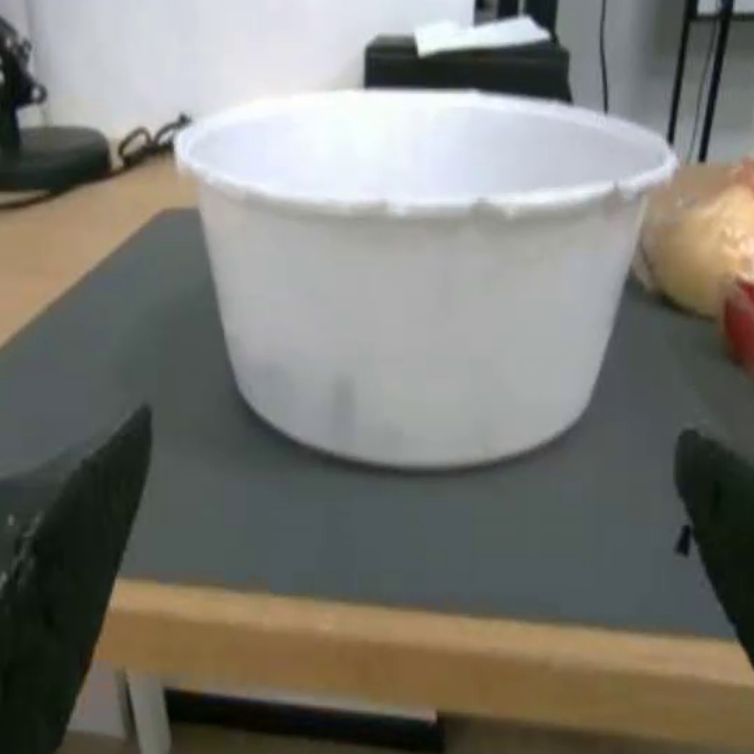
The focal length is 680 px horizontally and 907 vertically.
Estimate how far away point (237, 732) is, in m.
1.222
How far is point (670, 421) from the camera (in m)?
0.330
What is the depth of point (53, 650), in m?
0.093
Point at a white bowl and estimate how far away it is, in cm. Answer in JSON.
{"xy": [429, 272], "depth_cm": 25.3}
